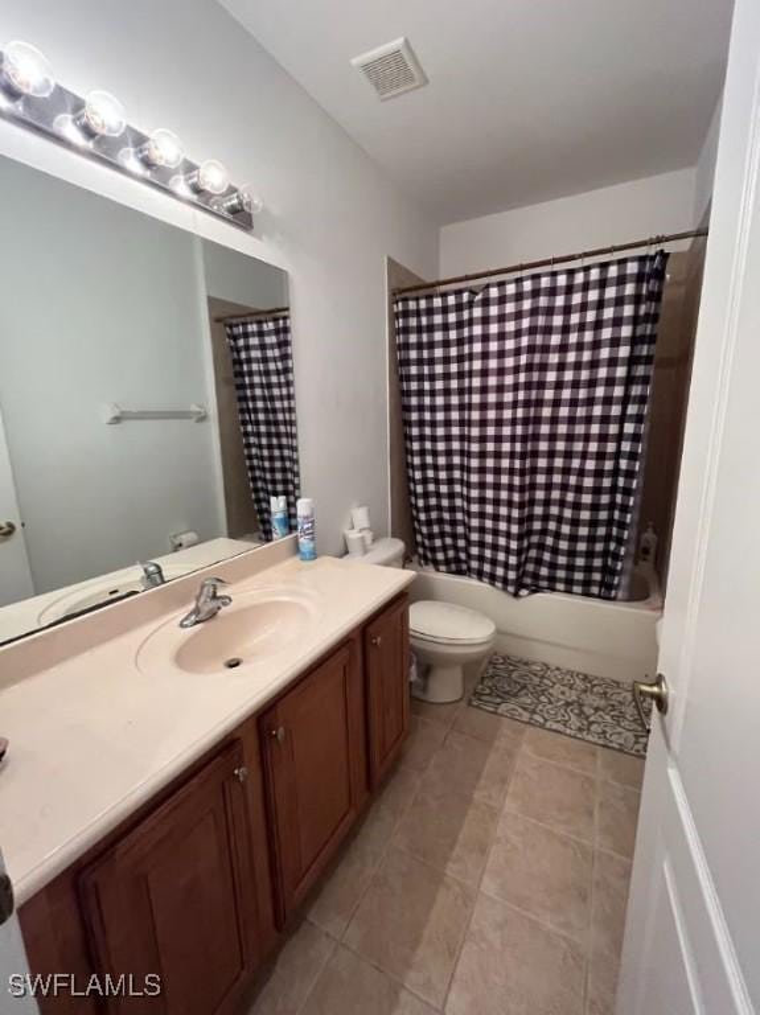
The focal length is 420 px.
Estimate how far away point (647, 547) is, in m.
2.365
